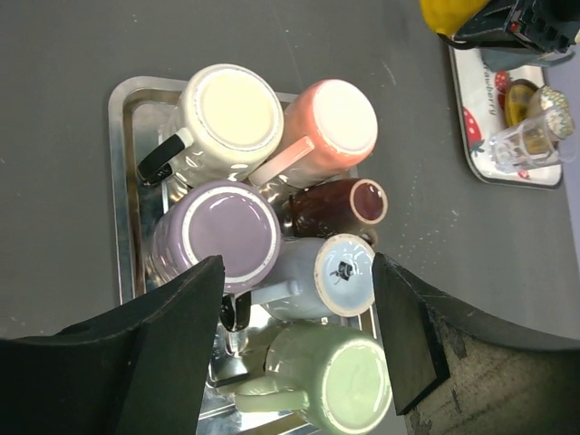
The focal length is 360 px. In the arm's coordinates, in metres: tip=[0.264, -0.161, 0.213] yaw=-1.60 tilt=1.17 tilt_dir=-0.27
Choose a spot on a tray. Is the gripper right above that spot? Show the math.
Tray: pixel (141, 103)
Where the gripper would land: (193, 285)
Error right in the picture ≈ -0.060 m
Error up in the picture ≈ 0.162 m
Picture right, in the arm's axes = (cos(yaw), sin(yaw)) = (cos(-1.60), sin(-1.60)) = (-0.029, -1.000)
Picture up, in the arm's axes = (-sin(yaw), cos(yaw)) = (1.000, -0.029)
Move = error right * picture right + error up * picture up = -0.060 * (-0.029, -1.000) + 0.162 * (1.000, -0.029) = (0.164, 0.055) m
Goal = tip + move = (0.264, -0.161) + (0.164, 0.055) = (0.428, -0.106) m
Length of the move = sqrt(0.164^2 + 0.055^2) = 0.173 m
Lined up (within 0.02 m)? 0.173 >= 0.02, so no
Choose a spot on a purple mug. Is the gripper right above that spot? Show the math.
Purple mug: pixel (224, 219)
Where the gripper would land: (193, 285)
Error right in the picture ≈ 0.000 m
Error up in the picture ≈ 0.042 m
Picture right, in the arm's axes = (cos(yaw), sin(yaw)) = (cos(-1.60), sin(-1.60)) = (-0.029, -1.000)
Picture up, in the arm's axes = (-sin(yaw), cos(yaw)) = (1.000, -0.029)
Move = error right * picture right + error up * picture up = 0.000 * (-0.029, -1.000) + 0.042 * (1.000, -0.029) = (0.042, -0.001) m
Goal = tip + move = (0.264, -0.161) + (0.042, -0.001) = (0.306, -0.162) m
Length of the move = sqrt(0.042^2 + (-0.001)^2) = 0.042 m
Lined up (within 0.02 m)? 0.042 >= 0.02, so no
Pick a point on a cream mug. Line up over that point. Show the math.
Cream mug: pixel (224, 127)
Where the gripper would land: (193, 285)
Error right in the picture ≈ -0.005 m, after correcting for the viewing angle (in raw pixels, the point is right of the landing spot)
Error up in the picture ≈ 0.112 m
Picture right, in the arm's axes = (cos(yaw), sin(yaw)) = (cos(-1.60), sin(-1.60)) = (-0.029, -1.000)
Picture up, in the arm's axes = (-sin(yaw), cos(yaw)) = (1.000, -0.029)
Move = error right * picture right + error up * picture up = -0.005 * (-0.029, -1.000) + 0.112 * (1.000, -0.029) = (0.112, 0.002) m
Goal = tip + move = (0.264, -0.161) + (0.112, 0.002) = (0.376, -0.159) m
Length of the move = sqrt(0.112^2 + 0.002^2) = 0.112 m
Lined up before moving (within 0.02 m)? 0.112 >= 0.02, so no
